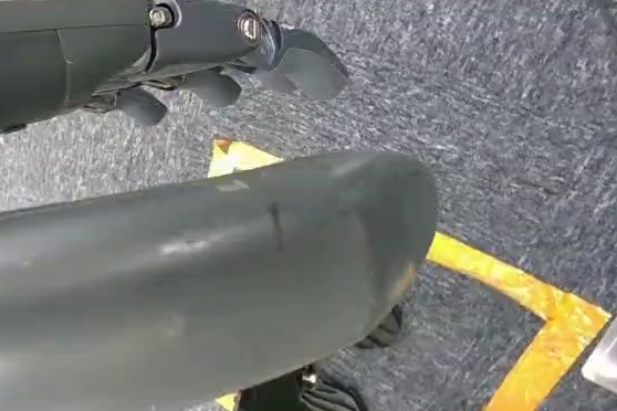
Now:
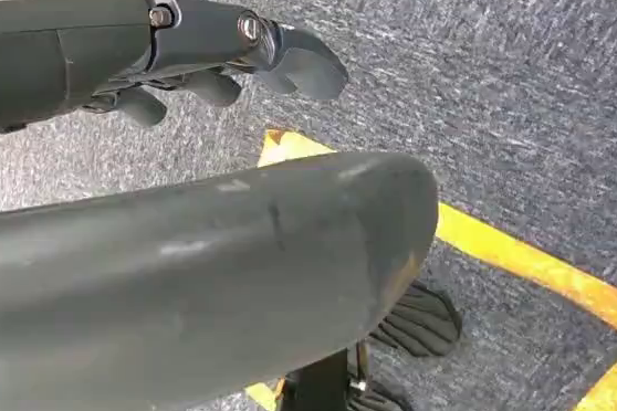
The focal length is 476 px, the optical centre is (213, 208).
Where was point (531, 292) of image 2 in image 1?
[460, 282]
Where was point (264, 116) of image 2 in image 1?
[212, 127]
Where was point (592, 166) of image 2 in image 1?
[505, 167]
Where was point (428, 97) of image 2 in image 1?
[362, 107]
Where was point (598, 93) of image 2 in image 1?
[506, 102]
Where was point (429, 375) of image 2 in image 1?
[376, 364]
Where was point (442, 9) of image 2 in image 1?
[371, 26]
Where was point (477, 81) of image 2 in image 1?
[404, 91]
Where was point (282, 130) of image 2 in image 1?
[229, 140]
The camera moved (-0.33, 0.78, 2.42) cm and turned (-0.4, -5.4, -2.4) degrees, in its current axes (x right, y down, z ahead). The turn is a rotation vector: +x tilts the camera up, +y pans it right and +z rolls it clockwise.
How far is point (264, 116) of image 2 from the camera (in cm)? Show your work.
Match in image 1: (212, 127)
Lens distortion: small
Without the rotation = (212, 127) rotated by (0.4, 5.4, 2.4) degrees = (260, 124)
Shift in y = 124 - 116 = 8 px, too small to triangulate
Depth by eye: about 71.1 cm
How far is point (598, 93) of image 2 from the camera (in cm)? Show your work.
Match in image 1: (506, 102)
Lens distortion: too large to triangulate
Depth by eye: about 46.3 cm
